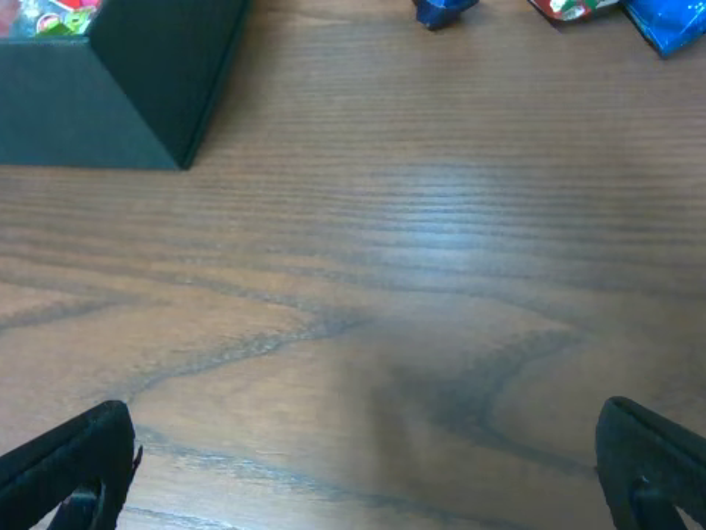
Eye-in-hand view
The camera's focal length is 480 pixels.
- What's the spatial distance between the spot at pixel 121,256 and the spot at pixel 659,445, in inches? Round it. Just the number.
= 9
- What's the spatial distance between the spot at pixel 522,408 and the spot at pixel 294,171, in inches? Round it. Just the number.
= 6
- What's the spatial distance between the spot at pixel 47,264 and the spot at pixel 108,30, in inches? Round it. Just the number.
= 4
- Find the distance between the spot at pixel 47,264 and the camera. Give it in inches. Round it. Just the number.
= 9
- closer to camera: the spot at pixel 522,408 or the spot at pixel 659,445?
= spot at pixel 659,445
